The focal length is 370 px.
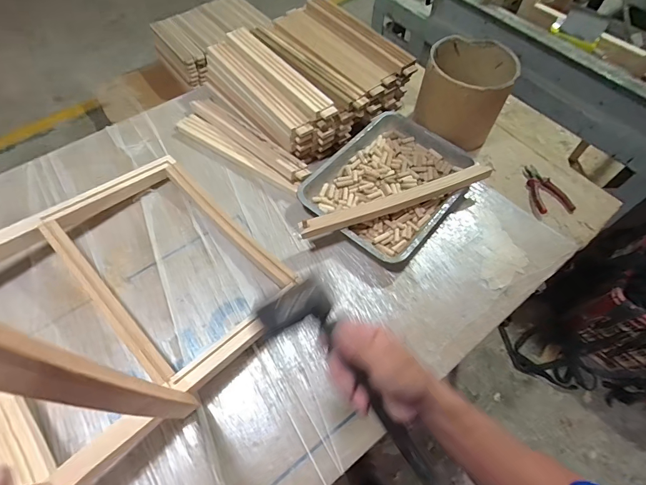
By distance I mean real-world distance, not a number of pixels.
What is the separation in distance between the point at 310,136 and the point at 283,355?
500 millimetres

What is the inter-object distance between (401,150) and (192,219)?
0.541 metres

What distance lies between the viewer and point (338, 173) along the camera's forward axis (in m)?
0.891

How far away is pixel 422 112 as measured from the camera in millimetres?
940

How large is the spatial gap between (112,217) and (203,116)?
13.98 inches

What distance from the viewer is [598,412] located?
134.9 centimetres

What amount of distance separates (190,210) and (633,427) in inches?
65.17

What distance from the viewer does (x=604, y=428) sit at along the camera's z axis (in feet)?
4.323

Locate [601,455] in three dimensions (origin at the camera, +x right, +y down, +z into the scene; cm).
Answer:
(97.8, 74.8, 128.2)

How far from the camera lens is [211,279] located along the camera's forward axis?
0.773 metres

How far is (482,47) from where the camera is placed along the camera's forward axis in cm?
87.6

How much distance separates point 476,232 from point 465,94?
308 millimetres

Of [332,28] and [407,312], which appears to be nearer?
[407,312]

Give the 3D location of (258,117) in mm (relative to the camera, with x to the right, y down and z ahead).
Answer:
(-169, -326, 953)

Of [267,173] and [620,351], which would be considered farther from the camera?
[620,351]

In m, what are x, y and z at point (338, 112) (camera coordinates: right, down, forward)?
(0.037, -0.304, 0.857)

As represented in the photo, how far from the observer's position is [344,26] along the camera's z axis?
1005 millimetres

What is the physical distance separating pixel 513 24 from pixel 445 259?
2.692 feet

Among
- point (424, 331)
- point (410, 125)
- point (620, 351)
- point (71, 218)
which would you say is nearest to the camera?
point (424, 331)

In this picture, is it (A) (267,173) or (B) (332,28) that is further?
(B) (332,28)

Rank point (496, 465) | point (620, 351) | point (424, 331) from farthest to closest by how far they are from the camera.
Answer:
point (620, 351)
point (424, 331)
point (496, 465)

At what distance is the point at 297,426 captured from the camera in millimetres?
637

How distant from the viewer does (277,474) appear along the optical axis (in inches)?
23.77
